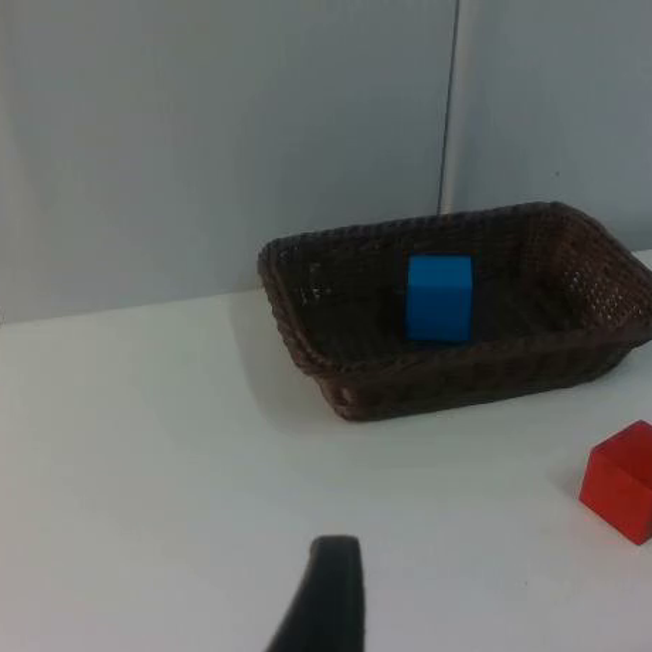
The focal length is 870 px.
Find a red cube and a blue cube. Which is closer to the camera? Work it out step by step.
Red cube: at (641, 481), depth: about 53.2 cm
Blue cube: at (438, 296), depth: about 66.6 cm
Comparison: 53.2 < 66.6
Answer: red cube
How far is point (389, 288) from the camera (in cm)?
75.1
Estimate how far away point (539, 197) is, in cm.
80.2
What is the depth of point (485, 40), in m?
0.694
